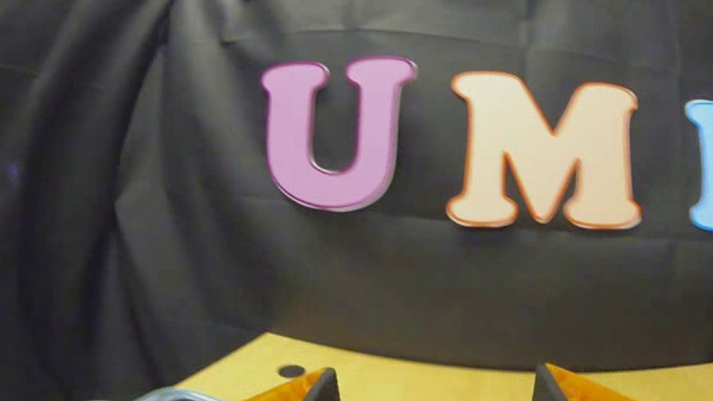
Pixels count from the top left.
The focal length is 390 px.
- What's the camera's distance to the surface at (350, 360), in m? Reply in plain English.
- Roughly 0.668 meters from the viewpoint.
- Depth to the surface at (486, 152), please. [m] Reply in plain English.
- Roughly 0.588 meters.
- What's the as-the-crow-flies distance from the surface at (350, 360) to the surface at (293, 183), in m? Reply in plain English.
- Just about 0.393 meters.
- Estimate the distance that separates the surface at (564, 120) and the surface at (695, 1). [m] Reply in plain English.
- Straight line: 0.458 meters.
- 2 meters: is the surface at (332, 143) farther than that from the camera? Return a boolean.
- false
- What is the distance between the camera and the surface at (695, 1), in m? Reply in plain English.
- Estimated at 0.421 meters.
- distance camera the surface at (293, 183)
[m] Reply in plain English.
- Around 0.709 meters.
